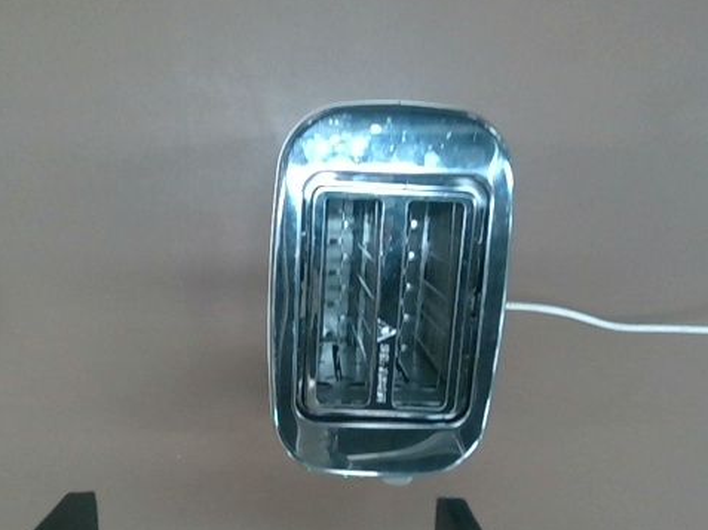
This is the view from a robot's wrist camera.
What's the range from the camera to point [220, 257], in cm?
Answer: 54 cm.
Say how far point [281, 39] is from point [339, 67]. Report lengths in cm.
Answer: 6 cm.
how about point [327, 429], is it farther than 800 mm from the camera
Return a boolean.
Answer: False
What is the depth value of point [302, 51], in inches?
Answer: 21 in.
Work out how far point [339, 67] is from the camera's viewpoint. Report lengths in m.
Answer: 0.53 m.
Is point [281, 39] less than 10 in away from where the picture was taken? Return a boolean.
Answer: False
